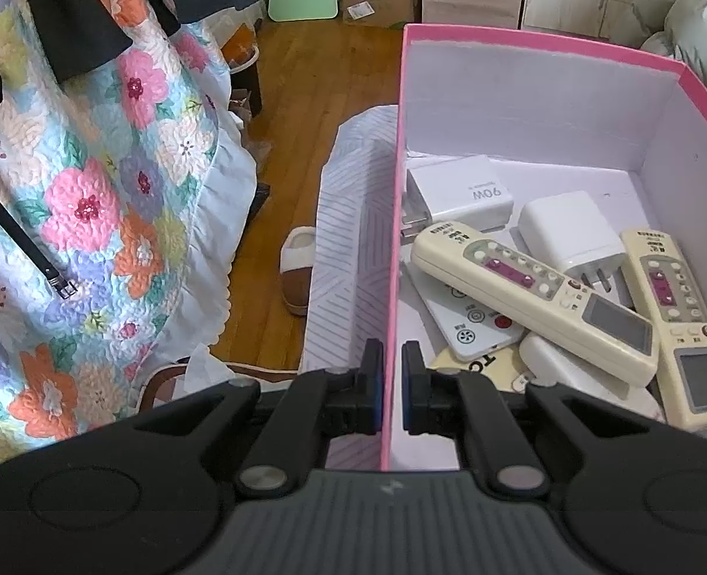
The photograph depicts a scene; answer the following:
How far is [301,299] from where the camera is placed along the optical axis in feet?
3.481

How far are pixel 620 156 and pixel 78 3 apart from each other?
79.9cm

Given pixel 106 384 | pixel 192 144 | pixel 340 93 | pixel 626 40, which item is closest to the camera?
pixel 106 384

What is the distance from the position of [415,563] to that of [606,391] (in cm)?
18.5

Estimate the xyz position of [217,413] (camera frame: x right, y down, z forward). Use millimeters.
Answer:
(-26, 24, 79)

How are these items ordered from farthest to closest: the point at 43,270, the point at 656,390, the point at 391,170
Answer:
1. the point at 43,270
2. the point at 391,170
3. the point at 656,390

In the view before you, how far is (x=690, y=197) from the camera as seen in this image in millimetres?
227

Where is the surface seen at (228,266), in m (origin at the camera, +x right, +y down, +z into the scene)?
(-0.330, -0.053, 1.129)

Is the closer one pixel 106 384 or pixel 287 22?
pixel 106 384

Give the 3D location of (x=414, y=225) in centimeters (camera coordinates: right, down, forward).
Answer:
(3.6, -3.7, 25.9)

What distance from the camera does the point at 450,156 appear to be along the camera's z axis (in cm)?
31.6

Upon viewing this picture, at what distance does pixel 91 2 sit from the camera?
0.525m

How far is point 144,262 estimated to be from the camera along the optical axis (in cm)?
76.2

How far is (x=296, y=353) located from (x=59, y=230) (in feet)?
2.031

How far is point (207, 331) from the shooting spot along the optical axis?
1.045 metres

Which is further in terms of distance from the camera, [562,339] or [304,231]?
[304,231]

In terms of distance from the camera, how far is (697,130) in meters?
0.208

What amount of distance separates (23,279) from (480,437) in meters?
0.719

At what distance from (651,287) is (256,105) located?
62.37 inches

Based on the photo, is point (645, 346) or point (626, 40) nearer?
point (645, 346)

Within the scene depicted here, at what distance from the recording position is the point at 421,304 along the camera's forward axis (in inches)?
9.74

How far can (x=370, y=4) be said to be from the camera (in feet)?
5.853

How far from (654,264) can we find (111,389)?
0.923 metres
